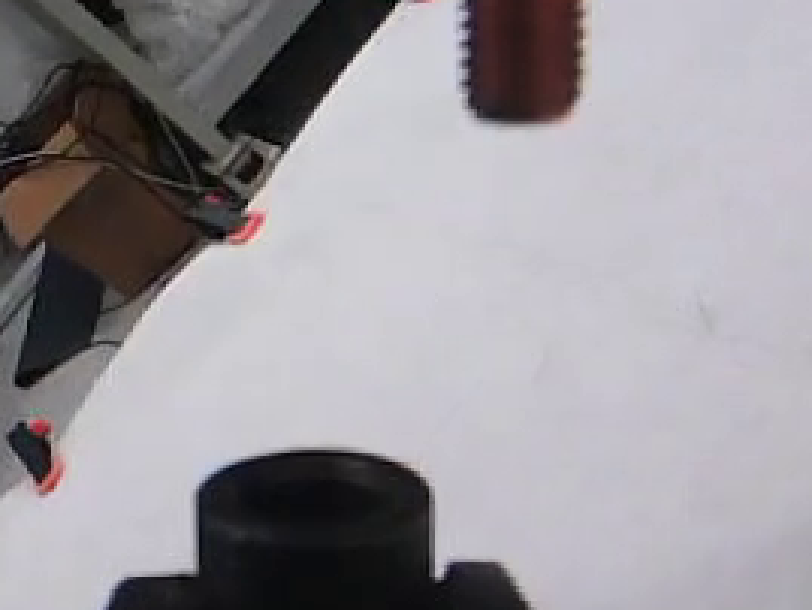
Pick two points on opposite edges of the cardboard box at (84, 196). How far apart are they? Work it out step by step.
True size ≈ 29.4 cm
Endpoints: (45, 122), (134, 290)
Apparent size = √((134 − 45)² + (290 − 122)²) = 190 px
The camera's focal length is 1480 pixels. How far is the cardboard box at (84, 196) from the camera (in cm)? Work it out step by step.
Depth = focal length × true size ÷ apparent size = 1480 × 29.4 ÷ 190 = 229.0 cm
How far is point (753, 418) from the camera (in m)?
0.413
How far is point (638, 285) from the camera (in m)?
0.483
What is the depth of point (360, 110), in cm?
70.7
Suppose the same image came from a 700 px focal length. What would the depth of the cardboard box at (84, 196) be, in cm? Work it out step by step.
Depth = focal length × true size ÷ apparent size = 700 × 29.4 ÷ 190 = 108.3 cm
